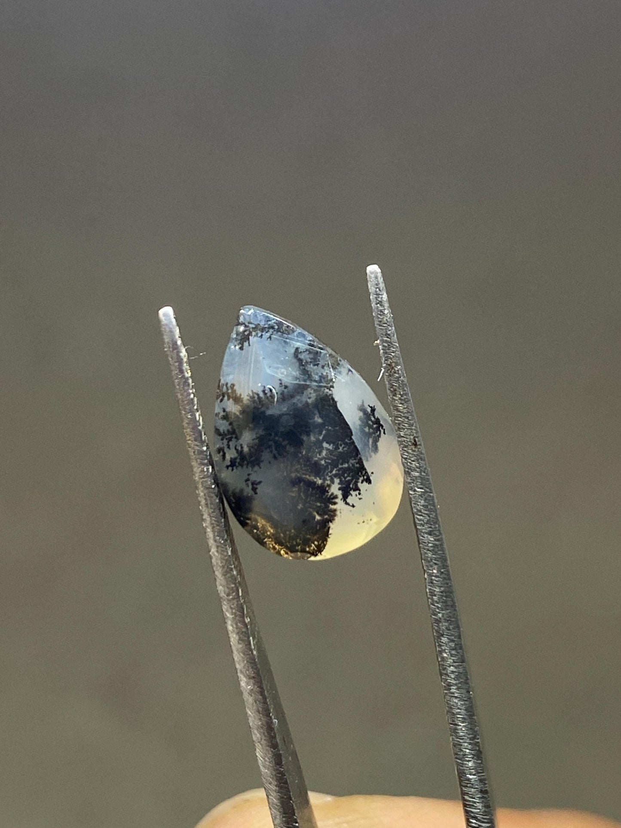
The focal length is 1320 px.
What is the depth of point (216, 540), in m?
0.075
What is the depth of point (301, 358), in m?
0.076
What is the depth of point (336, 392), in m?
0.076
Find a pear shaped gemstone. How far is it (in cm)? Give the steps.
Location: (301, 442)
Edge pixels: (247, 308), (346, 551)
Apparent span = √((346 − 247)² + (551 − 308)²) = 262 px
True span ≈ 1.5 cm
Distance = focal length × true span / apparent span = 1320 × 1.5 / 262 = 7.6 cm
